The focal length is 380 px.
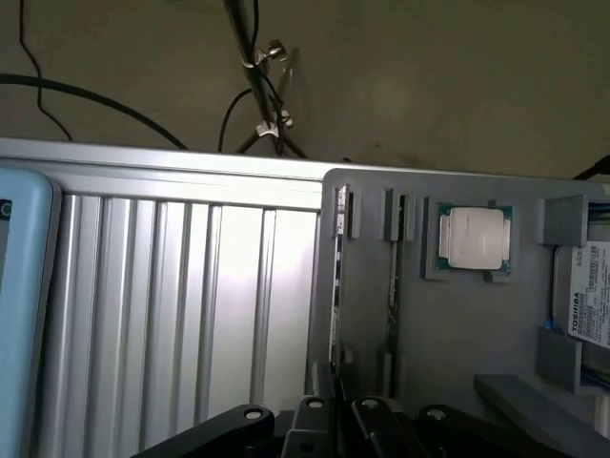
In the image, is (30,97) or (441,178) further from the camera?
(30,97)

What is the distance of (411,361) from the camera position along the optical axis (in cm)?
26.9

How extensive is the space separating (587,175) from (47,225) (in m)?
0.89

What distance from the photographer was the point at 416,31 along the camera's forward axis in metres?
1.16

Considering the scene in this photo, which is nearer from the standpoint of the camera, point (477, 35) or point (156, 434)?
point (156, 434)

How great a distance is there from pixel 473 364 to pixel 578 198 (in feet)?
0.43

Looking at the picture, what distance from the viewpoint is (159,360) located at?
0.896ft

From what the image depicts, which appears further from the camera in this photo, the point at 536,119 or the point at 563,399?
the point at 536,119

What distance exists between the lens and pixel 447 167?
45.31 inches

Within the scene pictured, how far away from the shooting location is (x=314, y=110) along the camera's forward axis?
114.4 cm

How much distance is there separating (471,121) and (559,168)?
0.31 metres

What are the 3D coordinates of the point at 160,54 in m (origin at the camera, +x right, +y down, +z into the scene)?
(-0.441, -0.547, 1.141)

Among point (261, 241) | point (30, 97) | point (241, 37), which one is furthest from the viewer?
point (30, 97)

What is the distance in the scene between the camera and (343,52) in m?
1.15

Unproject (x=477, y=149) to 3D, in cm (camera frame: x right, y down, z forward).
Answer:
(53.6, -26.1, 115.6)

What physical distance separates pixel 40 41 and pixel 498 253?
1.42m

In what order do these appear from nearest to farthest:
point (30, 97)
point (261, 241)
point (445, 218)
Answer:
1. point (445, 218)
2. point (261, 241)
3. point (30, 97)

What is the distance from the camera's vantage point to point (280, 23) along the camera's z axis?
1.15 metres

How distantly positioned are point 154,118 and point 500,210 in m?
1.11

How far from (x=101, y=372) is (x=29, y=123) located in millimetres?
1177

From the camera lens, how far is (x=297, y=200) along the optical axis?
276 millimetres

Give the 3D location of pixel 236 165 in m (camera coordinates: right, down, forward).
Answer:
(-0.049, -0.050, 0.275)

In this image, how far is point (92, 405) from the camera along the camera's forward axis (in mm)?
272
